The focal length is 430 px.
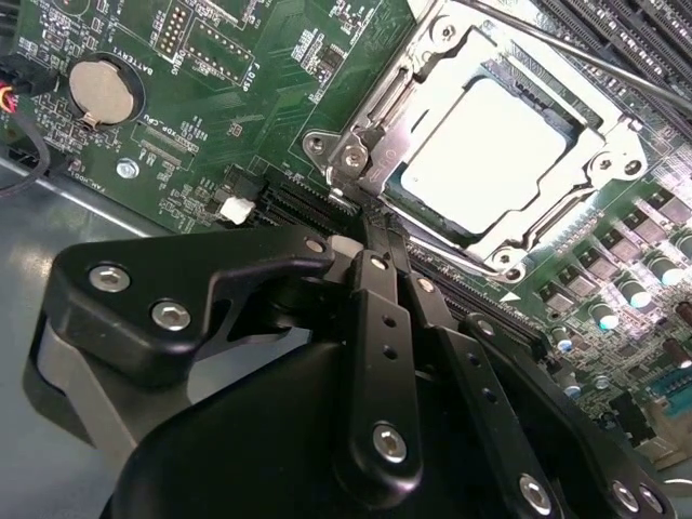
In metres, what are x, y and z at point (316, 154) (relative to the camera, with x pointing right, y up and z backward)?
(-0.009, 0.036, -0.148)

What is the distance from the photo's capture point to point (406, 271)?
5.05 inches

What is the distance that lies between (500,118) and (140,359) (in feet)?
0.390

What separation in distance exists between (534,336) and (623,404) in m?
0.071

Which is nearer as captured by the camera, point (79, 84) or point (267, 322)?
point (267, 322)

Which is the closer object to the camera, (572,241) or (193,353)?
(193,353)

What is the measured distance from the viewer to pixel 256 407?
67 mm

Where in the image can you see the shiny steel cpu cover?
(406, 108)

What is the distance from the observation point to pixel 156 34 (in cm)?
13.0

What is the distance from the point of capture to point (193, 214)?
164 mm

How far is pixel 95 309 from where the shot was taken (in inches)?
2.55

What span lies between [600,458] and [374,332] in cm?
5.0

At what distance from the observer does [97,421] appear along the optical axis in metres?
0.066

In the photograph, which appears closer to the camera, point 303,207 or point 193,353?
point 193,353

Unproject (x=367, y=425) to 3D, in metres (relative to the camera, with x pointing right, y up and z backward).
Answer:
(0.003, -0.025, -0.064)

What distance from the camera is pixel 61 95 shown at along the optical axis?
14.1 cm

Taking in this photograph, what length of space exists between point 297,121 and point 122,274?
0.289ft

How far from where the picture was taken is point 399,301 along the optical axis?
12.1 cm
